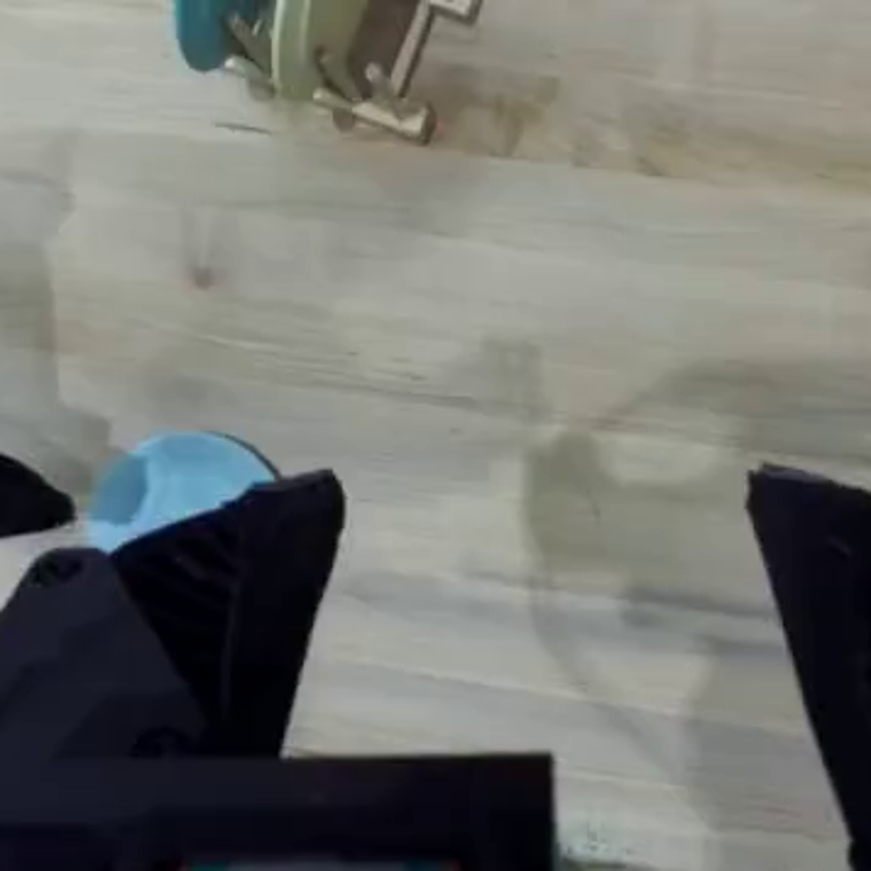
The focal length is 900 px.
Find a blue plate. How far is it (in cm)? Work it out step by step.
Location: (165, 478)
Opposite edges: (89, 509), (251, 446)
Size in pixels = √((251 - 89)² + (509 - 446)²) = 174 px
Real size ≈ 9.7 cm
Depth = focal length × real size / size in pixels = 900 × 9.7 / 174 = 50.2 cm
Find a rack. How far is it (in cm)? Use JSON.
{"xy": [333, 37], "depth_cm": 42.8}
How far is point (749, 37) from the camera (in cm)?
47.2
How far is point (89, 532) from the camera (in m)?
0.49
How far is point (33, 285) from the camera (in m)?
0.50
